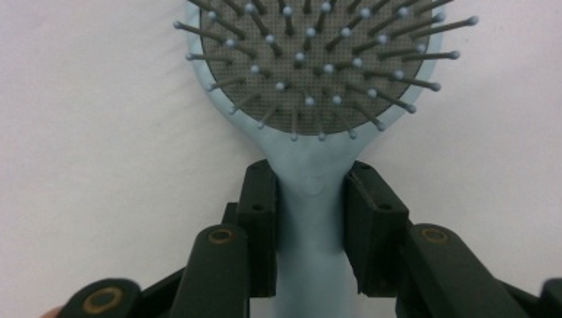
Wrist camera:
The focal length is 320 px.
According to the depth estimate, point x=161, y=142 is 11.2 centimetres from the camera.
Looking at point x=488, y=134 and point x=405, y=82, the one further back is point x=488, y=134.
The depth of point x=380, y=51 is 7.9 centimetres.
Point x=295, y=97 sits 8.1 centimetres from the camera.
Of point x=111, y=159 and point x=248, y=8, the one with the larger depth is point x=111, y=159.
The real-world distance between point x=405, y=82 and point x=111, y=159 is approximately 9.9 centimetres.
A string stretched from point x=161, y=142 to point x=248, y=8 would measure 6.1 centimetres.
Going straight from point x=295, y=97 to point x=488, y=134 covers 7.7 centimetres.
